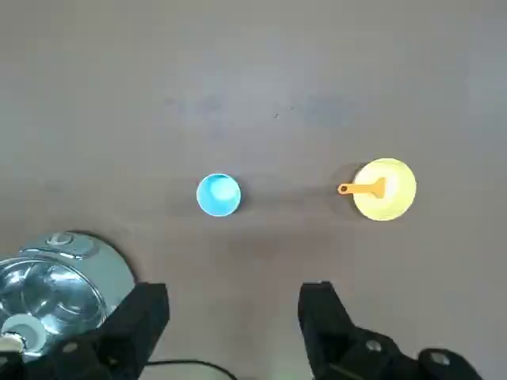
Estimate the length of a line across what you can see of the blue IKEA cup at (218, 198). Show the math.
Real size: about 8.3 cm
Endpoints: (218, 173), (218, 216)
Apparent size = 216 - 173 = 43 px
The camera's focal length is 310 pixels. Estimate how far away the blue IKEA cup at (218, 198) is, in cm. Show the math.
Depth = focal length * real size / apparent size = 310 * 8.3 / 43 = 59.8 cm
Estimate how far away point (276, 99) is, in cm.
58.4
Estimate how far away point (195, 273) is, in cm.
64.9
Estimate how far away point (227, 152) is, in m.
0.602
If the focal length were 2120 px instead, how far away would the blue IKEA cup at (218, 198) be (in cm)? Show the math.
Depth = focal length * real size / apparent size = 2120 * 8.3 / 43 = 409.2 cm
